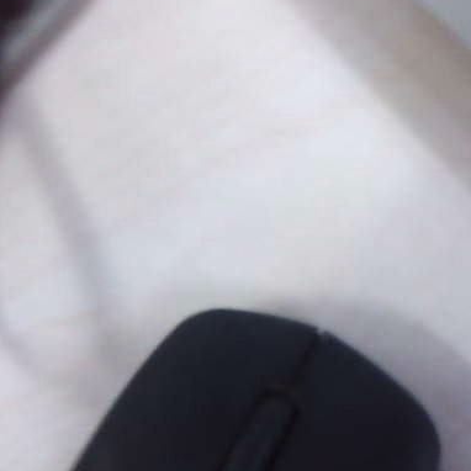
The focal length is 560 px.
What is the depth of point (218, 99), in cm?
13.9
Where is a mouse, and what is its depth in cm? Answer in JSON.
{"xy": [257, 435], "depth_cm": 9.0}
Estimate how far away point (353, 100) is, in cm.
13.0
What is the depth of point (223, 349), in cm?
10.4
